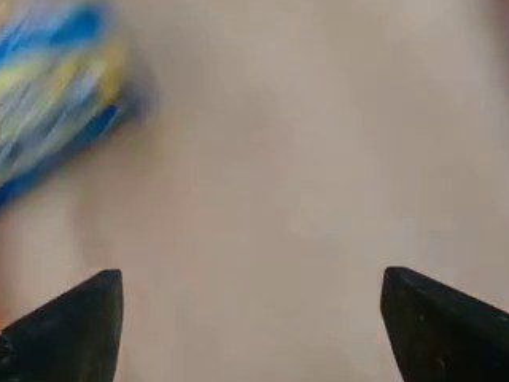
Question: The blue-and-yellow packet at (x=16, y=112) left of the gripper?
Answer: yes

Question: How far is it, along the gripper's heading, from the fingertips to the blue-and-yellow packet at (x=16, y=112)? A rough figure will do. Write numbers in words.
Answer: one hundred fifty-eight millimetres

